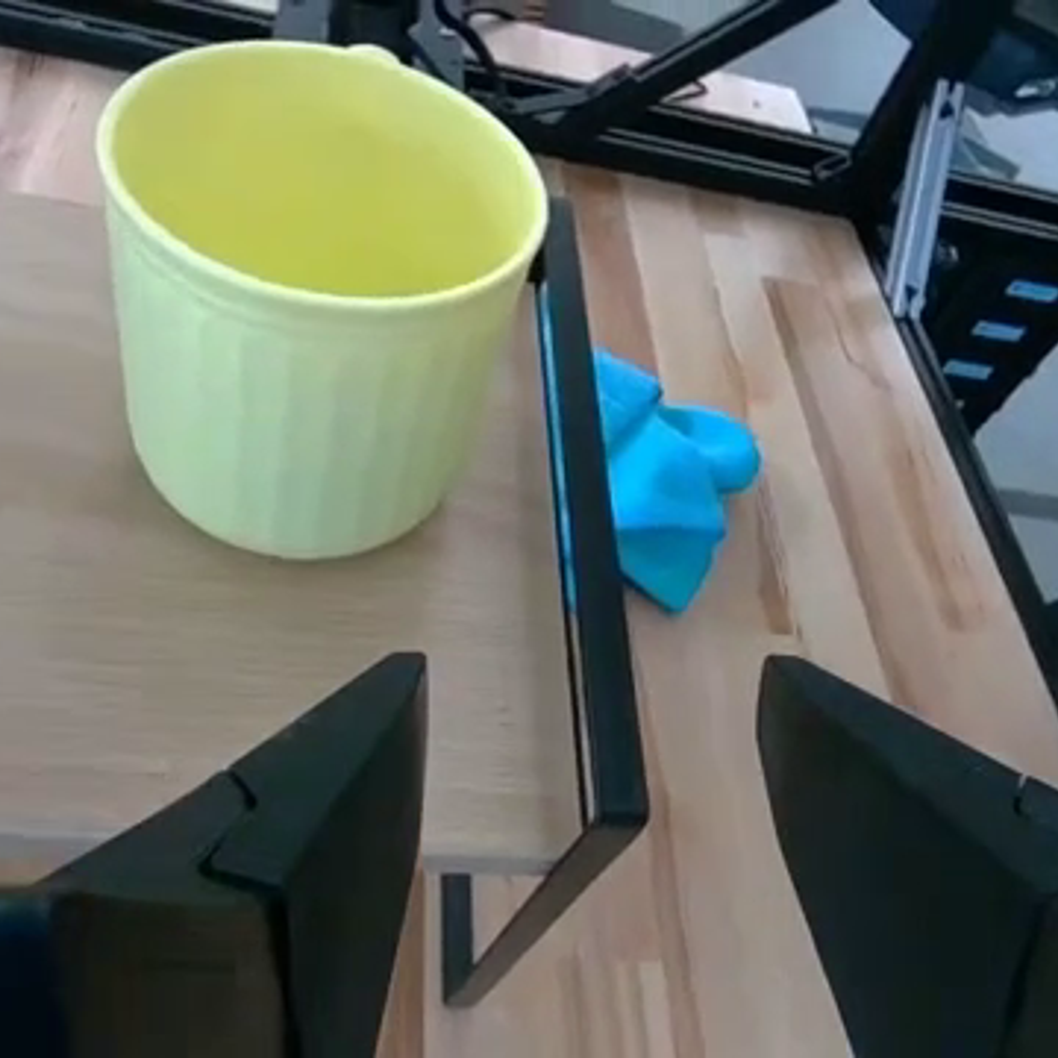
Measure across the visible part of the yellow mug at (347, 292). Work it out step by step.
True span ≈ 7.9 cm
Edges: (119, 318), (525, 272)
Apparent span = √((525 - 119)² + (318 - 272)²) = 409 px
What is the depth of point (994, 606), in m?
0.50
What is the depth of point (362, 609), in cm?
23.2
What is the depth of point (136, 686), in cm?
20.7
